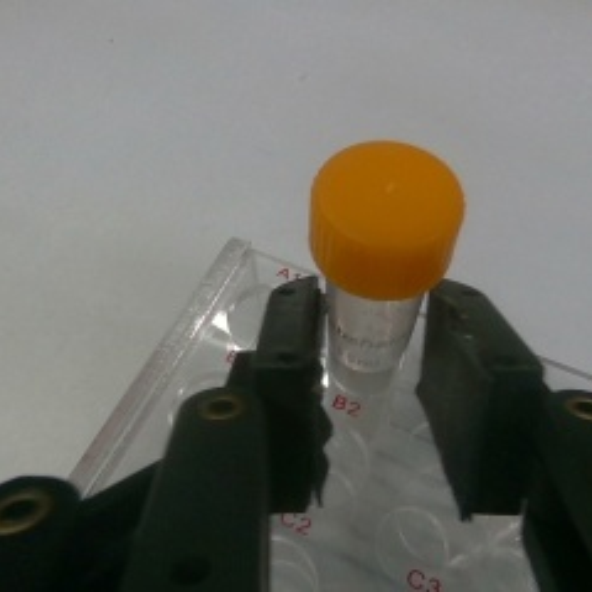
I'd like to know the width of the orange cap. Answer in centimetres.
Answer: 1.6
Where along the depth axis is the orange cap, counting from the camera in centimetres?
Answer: 5.9
